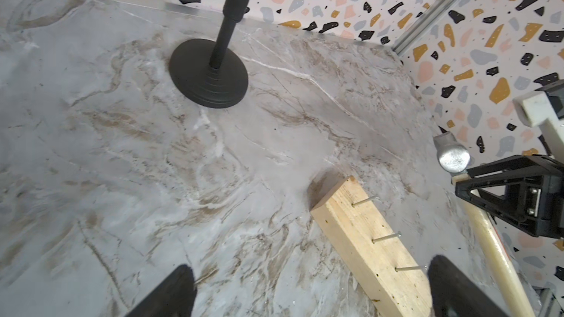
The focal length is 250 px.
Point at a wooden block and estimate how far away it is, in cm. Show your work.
Position in the image: (397, 290)
Opposite edges: (355, 278), (403, 245)
Span in the image = sqrt((403 - 355)**2 + (278 - 245)**2) = 58 px
Actual span ~ 8.3 cm
Depth = focal length * actual span / span in the image = 250 * 8.3 / 58 = 35.8 cm
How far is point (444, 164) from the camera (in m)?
0.281
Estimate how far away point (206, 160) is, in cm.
32.0
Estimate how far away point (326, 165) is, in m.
0.419
